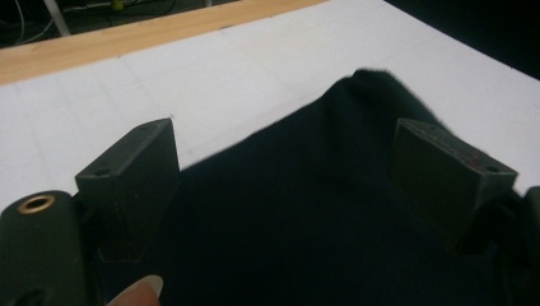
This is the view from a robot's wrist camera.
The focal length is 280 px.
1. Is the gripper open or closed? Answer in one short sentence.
The gripper is open.
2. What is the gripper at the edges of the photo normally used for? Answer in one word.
Grasping
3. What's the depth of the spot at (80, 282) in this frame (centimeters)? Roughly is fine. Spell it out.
Five centimetres.
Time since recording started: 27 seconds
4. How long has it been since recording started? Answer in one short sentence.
It has been 27 seconds since recording started.
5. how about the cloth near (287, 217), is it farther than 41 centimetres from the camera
No.
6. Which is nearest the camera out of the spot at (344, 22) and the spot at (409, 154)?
The spot at (409, 154).
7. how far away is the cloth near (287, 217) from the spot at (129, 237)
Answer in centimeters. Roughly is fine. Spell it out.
Twelve centimetres.
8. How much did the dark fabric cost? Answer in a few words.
Can't tell from the photo.
